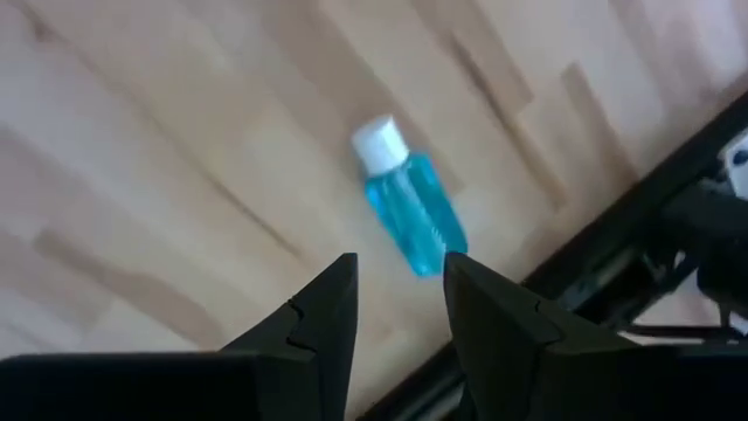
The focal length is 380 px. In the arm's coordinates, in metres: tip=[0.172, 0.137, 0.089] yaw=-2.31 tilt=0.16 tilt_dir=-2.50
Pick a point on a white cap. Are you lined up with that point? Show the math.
White cap: pixel (380, 146)
Where the gripper would land: (363, 175)
Offset right in the picture ≈ 0.006 m
Offset up in the picture ≈ 0.018 m
Picture right, in the arm's axes = (cos(yaw), sin(yaw)) = (cos(-2.31), sin(-2.31)) = (-0.674, -0.739)
Picture up, in the arm's axes = (-sin(yaw), cos(yaw)) = (0.739, -0.674)
Move = offset right × picture right + offset up × picture up = 0.006 × (-0.674, -0.739) + 0.018 × (0.739, -0.674) = (0.009, -0.017) m
Goal = tip + move = (0.172, 0.137) + (0.009, -0.017) = (0.181, 0.120) m
Length of the move = √(0.009² + (-0.017)²) = 0.019 m
Lined up (within 0.02 m)? 0.019 < 0.02, so yes
